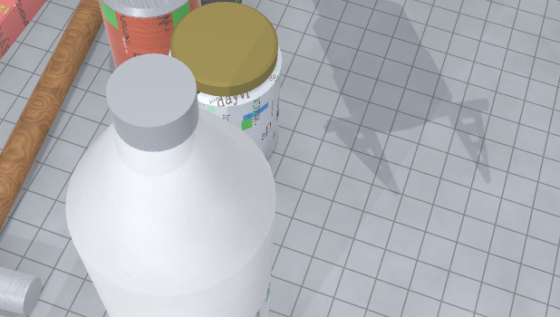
The jar at x=234, y=66 — depth? (Unit: m) -> 0.499
The hammer at x=9, y=179 — depth? (Unit: m) -> 0.562
Point x=429, y=314 — depth? (Unit: m) -> 0.545
Point x=209, y=172 — depth? (Unit: m) -> 0.284
The bottle at x=175, y=222 — depth? (Unit: m) -> 0.286
Point x=256, y=275 — depth? (Unit: m) -> 0.339
Figure out the depth difference between point x=22, y=157 and the closer point x=247, y=78
(Unit: m) -> 0.077
How far does the camera sit from point x=138, y=48? (Unit: m) -> 0.567
